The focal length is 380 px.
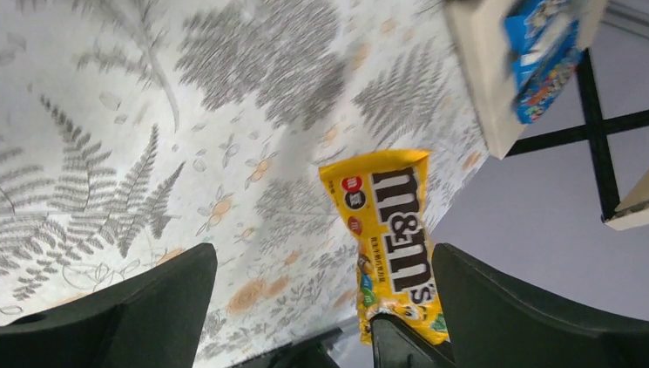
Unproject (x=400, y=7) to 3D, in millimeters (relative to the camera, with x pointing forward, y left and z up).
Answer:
(243, -49, 113)

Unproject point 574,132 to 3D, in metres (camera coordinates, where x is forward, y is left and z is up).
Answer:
(0.628, -0.426, 0.088)

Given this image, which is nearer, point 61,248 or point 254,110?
point 61,248

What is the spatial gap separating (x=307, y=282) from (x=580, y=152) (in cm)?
60.3

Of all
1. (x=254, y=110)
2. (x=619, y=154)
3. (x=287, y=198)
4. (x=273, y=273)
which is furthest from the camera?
(x=619, y=154)

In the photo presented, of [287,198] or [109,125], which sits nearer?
[109,125]

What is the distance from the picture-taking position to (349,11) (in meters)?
0.21

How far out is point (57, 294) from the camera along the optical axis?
0.18 meters

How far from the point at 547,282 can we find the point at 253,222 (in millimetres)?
662

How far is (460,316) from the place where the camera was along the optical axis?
116 millimetres

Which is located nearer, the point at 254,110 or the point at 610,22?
the point at 254,110

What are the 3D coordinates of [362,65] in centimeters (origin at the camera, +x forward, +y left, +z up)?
(25.1, -2.6, 7.8)

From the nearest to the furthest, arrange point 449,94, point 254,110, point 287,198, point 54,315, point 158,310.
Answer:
point 54,315, point 158,310, point 254,110, point 287,198, point 449,94

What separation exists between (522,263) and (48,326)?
0.80 m

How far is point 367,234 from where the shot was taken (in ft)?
0.70

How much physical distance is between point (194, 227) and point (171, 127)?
0.240 feet

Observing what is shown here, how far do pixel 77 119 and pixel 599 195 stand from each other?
0.70 meters

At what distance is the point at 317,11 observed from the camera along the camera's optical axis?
0.20 meters

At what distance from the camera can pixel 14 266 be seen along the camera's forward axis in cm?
15.8

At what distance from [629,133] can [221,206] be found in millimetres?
687

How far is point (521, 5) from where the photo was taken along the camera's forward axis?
300 millimetres

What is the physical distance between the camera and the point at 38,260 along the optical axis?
0.537 feet

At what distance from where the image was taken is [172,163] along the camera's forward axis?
0.609 feet
